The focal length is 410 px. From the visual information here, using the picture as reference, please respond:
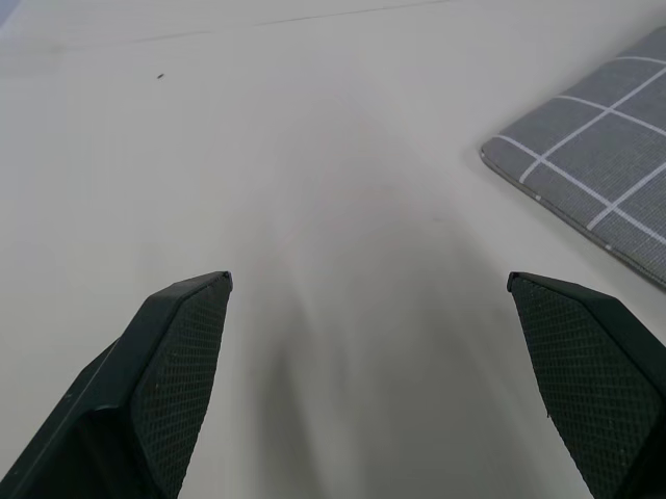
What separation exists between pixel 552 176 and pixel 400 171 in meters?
0.063

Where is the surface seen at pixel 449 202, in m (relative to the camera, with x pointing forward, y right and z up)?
(0.175, 0.050, 0.021)

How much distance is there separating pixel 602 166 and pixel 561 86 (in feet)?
0.255

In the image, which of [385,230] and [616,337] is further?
[385,230]

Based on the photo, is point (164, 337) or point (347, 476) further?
point (347, 476)

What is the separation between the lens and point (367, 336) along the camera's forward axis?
14.1 centimetres

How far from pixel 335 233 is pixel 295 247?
0.018 meters

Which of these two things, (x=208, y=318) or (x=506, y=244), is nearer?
(x=208, y=318)

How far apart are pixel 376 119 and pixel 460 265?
0.319 ft

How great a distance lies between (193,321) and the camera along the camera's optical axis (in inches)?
3.06

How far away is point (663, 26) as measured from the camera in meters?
0.220

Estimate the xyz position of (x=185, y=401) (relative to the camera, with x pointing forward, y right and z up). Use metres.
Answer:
(0.073, -0.026, -0.027)

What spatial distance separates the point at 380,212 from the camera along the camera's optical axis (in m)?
0.174

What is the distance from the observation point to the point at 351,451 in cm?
12.0

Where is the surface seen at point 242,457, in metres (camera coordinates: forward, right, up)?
(0.121, -0.027, -0.061)

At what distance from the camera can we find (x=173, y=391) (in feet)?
0.222

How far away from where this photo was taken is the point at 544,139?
0.584 feet

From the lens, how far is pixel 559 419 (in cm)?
8.0

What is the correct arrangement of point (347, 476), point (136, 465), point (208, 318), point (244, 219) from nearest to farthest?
point (136, 465) < point (208, 318) < point (347, 476) < point (244, 219)

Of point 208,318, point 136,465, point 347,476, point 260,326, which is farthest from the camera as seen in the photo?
point 260,326

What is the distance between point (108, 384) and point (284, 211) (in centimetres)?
12.7

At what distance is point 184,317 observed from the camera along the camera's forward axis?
2.92 inches

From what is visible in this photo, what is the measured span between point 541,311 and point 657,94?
0.158 m
